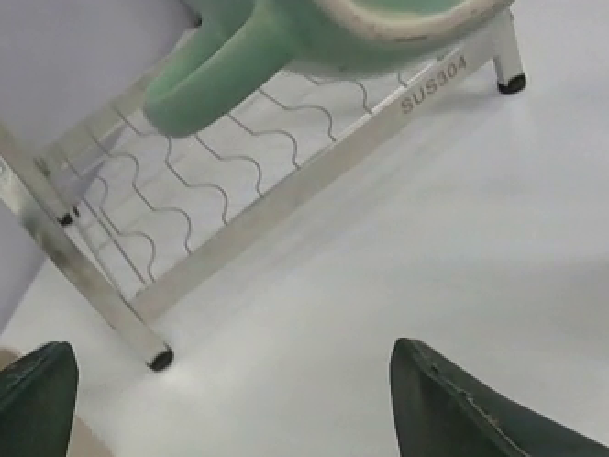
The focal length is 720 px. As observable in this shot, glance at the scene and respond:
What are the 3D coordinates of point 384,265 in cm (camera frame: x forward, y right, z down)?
(56.3, 6.0, 2.9)

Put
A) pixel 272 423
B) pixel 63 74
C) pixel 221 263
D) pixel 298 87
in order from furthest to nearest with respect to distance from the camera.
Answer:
pixel 63 74
pixel 298 87
pixel 221 263
pixel 272 423

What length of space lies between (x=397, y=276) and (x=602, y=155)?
17.5 centimetres

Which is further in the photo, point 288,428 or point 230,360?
point 230,360

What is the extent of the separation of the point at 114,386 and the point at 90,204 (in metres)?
0.192

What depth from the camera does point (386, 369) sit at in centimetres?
50.1

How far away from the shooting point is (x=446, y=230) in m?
0.565

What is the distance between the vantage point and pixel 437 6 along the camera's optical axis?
0.403ft

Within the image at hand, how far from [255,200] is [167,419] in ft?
0.596

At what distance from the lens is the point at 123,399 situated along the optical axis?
0.568 meters

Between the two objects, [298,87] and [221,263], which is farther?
[298,87]

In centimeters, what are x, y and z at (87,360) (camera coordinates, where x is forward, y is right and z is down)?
(61.3, -19.3, 11.7)

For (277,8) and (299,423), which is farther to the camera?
(299,423)

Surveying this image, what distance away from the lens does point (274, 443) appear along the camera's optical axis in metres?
0.494

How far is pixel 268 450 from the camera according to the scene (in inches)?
19.33

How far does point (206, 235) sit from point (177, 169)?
106mm

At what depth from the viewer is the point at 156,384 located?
1.860 feet

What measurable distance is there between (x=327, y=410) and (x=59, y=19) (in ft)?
1.748

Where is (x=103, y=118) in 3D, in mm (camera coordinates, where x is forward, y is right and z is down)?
(754, -215, -117)

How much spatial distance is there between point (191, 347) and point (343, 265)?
14.1cm

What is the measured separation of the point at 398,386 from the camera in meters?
0.143

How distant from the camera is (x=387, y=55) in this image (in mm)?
131

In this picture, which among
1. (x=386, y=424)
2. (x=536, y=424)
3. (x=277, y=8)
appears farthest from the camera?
(x=386, y=424)
